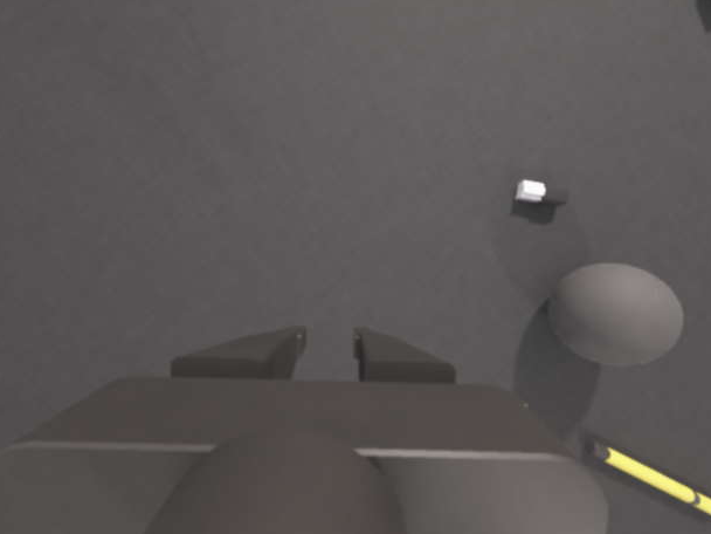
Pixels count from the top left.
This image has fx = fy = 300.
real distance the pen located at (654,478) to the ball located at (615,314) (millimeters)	173
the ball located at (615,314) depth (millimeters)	174
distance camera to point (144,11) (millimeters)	203
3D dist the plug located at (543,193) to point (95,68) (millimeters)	325
